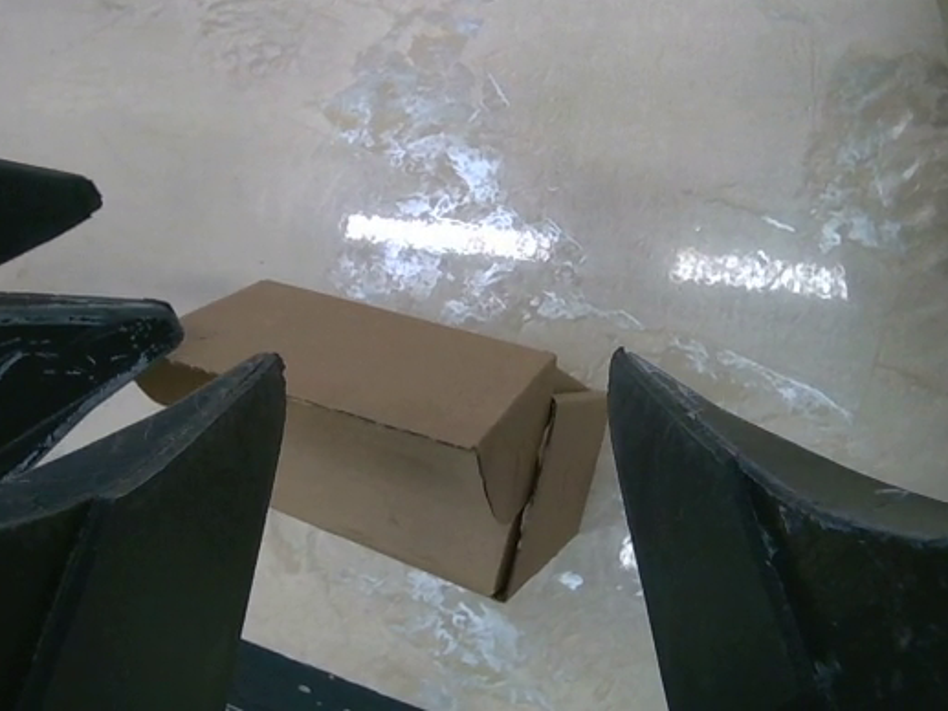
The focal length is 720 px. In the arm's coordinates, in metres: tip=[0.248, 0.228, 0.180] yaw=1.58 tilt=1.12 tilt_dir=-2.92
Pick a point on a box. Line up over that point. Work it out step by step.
Box: pixel (440, 444)
Where the gripper would land: (510, 380)
Gap right in the image ~ -0.008 m
Gap up in the image ~ -0.015 m
Image right, in the arm's axes = (cos(yaw), sin(yaw)) = (cos(1.58), sin(1.58)) = (-0.009, 1.000)
Image up, in the arm's axes = (-sin(yaw), cos(yaw)) = (-1.000, -0.009)
Move = gap right * image right + gap up * image up = -0.008 * (-0.009, 1.000) + (-0.015) * (-1.000, -0.009) = (0.015, -0.008) m
Goal = tip + move = (0.248, 0.228) + (0.015, -0.008) = (0.263, 0.220) m
Distance to move = sqrt(0.015**2 + (-0.008)**2) = 0.017 m
Lined up to begin with (within 0.02 m)? 0.017 < 0.02, so yes
